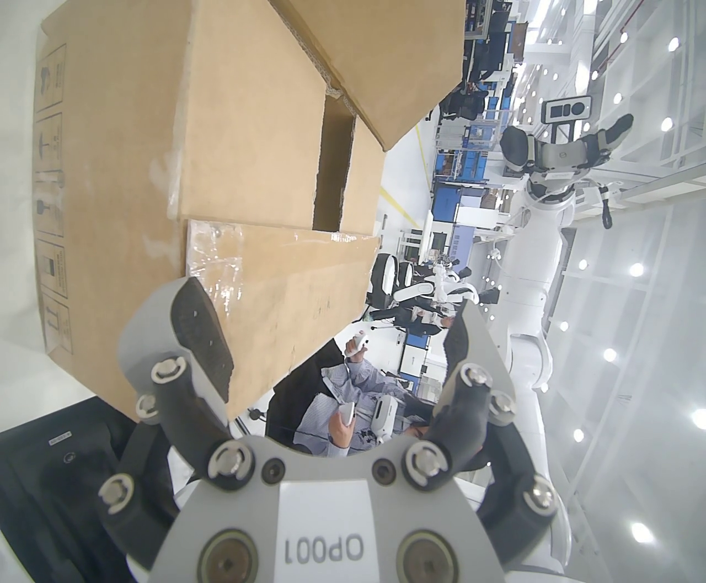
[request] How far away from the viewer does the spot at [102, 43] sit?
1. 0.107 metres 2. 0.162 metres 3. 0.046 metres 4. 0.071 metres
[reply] 1
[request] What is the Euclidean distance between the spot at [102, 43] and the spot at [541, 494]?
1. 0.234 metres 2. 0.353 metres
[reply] 1
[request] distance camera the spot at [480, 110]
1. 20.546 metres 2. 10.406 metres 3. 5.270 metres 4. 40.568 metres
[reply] 3
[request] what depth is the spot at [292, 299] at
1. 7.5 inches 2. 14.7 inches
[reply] 1
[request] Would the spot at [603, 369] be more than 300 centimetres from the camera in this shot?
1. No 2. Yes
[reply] 2
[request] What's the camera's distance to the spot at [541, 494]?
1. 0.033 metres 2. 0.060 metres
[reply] 2
